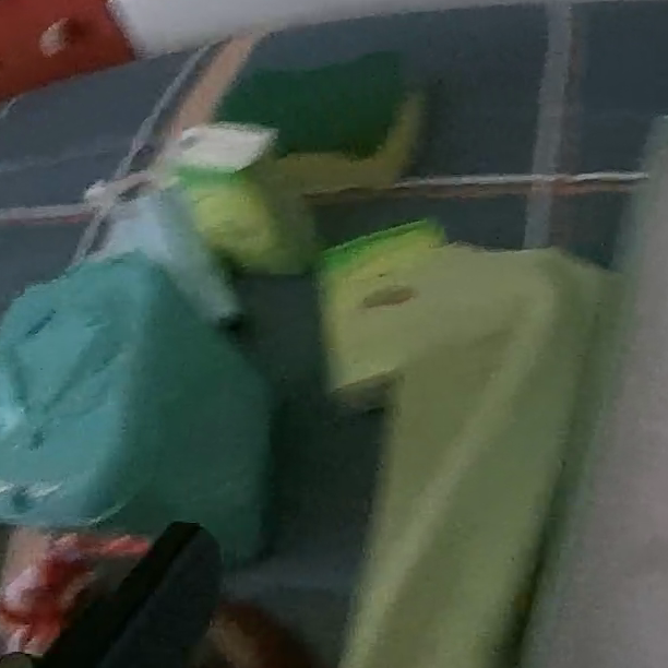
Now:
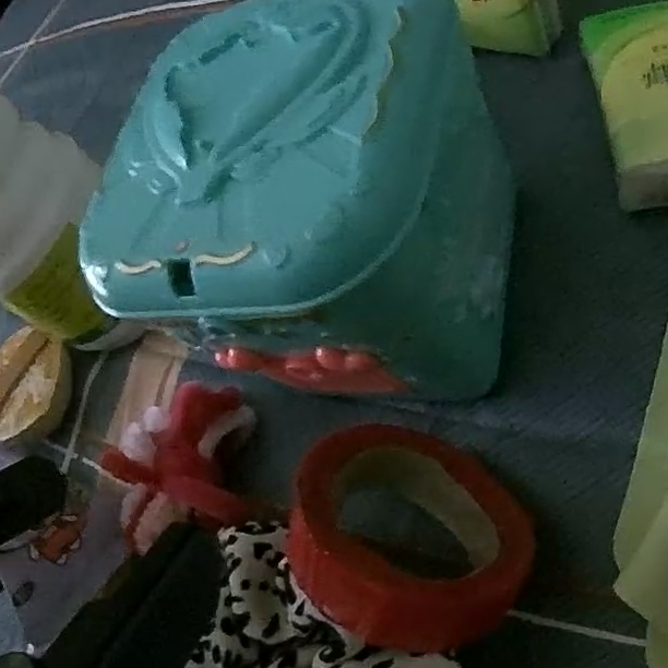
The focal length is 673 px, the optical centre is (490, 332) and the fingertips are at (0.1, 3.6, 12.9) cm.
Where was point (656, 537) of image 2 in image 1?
out of view
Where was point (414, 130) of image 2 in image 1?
[148, 403]
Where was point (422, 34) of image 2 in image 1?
[156, 323]
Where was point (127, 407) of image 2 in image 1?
[9, 570]
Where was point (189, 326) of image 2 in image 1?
[33, 526]
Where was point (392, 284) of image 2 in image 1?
[153, 500]
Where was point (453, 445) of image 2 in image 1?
[233, 596]
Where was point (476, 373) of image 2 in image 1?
[239, 546]
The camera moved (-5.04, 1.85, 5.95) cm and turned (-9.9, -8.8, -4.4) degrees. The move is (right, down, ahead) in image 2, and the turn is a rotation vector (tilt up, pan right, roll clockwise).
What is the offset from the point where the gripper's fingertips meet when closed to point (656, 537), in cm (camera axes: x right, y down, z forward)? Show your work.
In image 1: out of view, so can't triangulate
Depth by eye: about 13.0 cm
Right of the camera: about 3.4 cm
Down from the camera: about 4.2 cm
Offset = (right, down, depth) - fingertips = (3.4, 4.2, 13.0) - (0.1, 3.6, 12.9) = (3.3, 0.6, 0.1) cm
If I closed now, would that point be between the fingertips? maybe
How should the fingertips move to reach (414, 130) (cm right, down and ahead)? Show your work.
In image 1: (148, 403)
Lens distortion: too large to triangulate
Depth by eye: about 11.2 cm
Right of the camera = (x - centre x) * depth / focal length = (414 - 490) * 11.2 / 673 = -1.3 cm
Down from the camera = (y - centre y) * depth / focal length = (130 - 332) * 11.2 / 673 = -3.4 cm
Offset = (right, down, depth) - fingertips = (-1.3, -3.4, 11.2) - (0.1, 3.6, 12.9) = (-1.4, -7.0, -1.7) cm
If I closed now, would that point be between the fingertips? no
